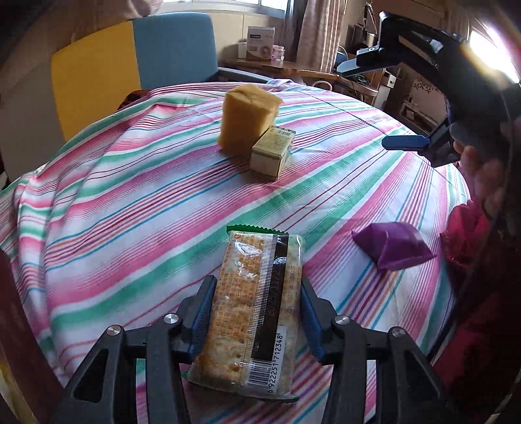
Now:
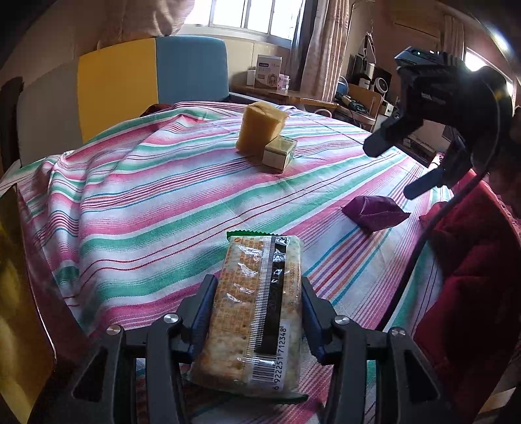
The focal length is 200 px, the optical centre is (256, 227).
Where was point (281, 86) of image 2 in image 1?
[275, 57]
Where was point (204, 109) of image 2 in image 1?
[185, 94]
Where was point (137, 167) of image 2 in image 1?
[100, 190]
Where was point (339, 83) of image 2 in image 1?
[338, 53]
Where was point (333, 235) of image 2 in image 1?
[340, 284]
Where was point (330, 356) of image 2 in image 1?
on the gripper
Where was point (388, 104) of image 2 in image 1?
[391, 75]
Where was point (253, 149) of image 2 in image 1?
[238, 149]
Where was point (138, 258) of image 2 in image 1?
hidden
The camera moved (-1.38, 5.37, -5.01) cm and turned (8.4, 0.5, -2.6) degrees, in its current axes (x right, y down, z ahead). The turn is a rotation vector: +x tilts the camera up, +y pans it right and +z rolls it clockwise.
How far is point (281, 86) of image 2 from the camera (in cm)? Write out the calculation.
Match in image 1: (275, 57)
Lens distortion: too large to triangulate
Depth by eye ≈ 112.1 cm
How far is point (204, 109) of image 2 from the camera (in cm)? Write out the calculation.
Match in image 1: (185, 94)
Lens distortion: too large to triangulate
Depth by eye ≈ 38.6 cm
